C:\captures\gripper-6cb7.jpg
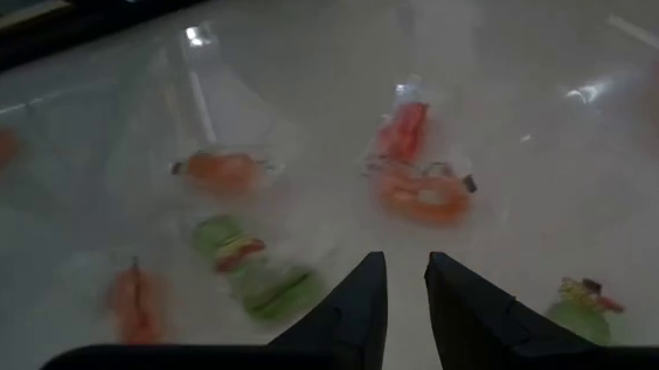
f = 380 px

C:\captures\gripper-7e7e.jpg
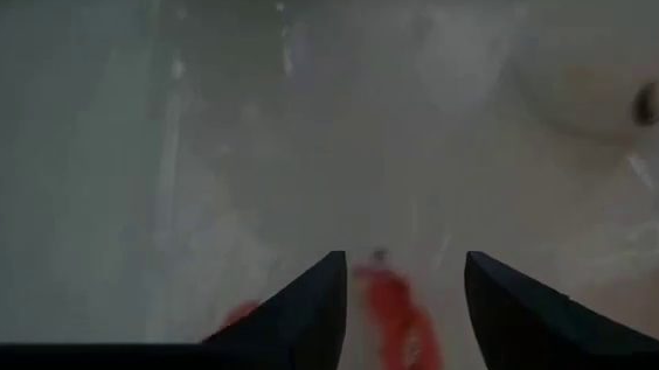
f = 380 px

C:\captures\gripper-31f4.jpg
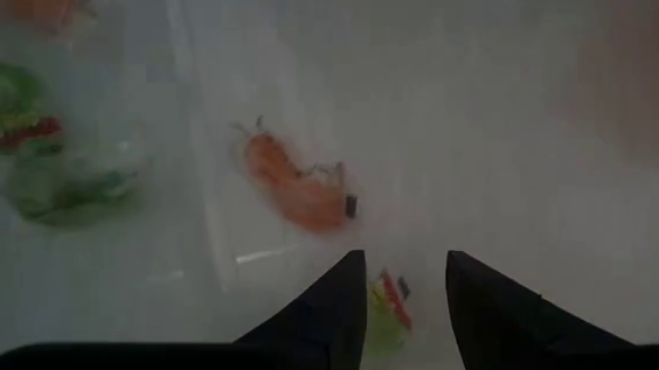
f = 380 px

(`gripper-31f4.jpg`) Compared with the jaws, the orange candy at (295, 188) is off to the left.
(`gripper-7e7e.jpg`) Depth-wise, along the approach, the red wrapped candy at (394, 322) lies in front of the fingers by 32 millimeters.
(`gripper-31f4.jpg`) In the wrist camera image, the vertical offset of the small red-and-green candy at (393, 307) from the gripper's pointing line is 39 millimeters down.
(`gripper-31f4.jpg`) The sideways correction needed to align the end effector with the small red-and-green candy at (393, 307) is 3 millimeters to the left.
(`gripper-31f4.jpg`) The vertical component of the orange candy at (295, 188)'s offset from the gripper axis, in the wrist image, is 4 millimeters up.
